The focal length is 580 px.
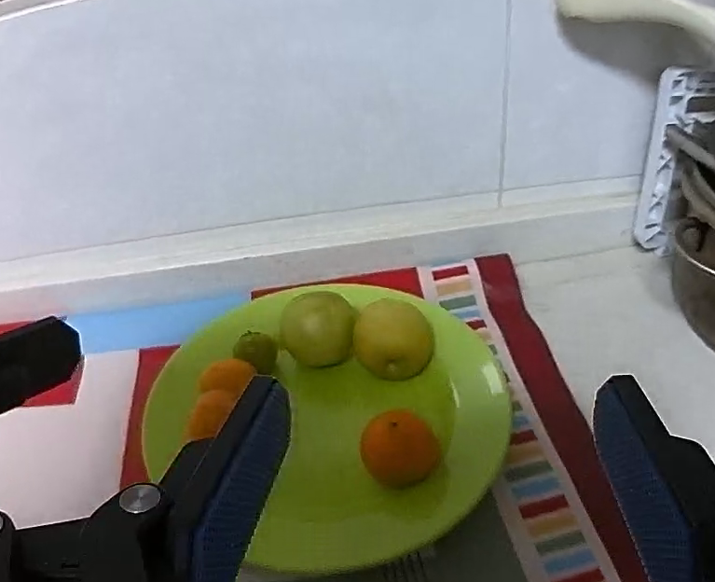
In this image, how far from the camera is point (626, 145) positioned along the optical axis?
0.423 metres

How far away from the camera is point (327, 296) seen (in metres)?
0.366

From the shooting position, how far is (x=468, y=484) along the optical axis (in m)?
0.285

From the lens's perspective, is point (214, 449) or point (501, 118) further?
point (501, 118)

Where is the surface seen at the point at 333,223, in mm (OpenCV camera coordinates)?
(-19, -51, 434)

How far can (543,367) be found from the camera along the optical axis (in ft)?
1.193

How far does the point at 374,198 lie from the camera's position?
0.426 metres

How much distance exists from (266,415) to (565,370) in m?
0.300

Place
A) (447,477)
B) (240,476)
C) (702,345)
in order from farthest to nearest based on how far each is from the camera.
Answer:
(702,345) → (447,477) → (240,476)

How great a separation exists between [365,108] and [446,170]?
8.1cm

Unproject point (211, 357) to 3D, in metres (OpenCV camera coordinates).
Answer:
(-0.099, 0.046, 0.379)

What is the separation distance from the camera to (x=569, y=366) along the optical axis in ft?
1.205

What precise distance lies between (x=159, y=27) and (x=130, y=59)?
0.096 ft

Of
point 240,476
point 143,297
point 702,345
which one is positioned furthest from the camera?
point 143,297

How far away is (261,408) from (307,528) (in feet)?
0.650

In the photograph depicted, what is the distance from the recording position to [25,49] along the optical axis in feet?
1.050

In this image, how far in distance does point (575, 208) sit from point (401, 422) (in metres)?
0.251

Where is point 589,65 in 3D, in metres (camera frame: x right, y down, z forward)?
(0.170, -0.166, 0.378)

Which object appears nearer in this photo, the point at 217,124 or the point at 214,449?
the point at 214,449

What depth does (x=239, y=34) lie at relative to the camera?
34.0cm

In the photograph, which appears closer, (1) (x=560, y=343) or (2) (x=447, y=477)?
(2) (x=447, y=477)

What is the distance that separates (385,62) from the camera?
0.364 meters

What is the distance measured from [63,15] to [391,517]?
36.2 cm
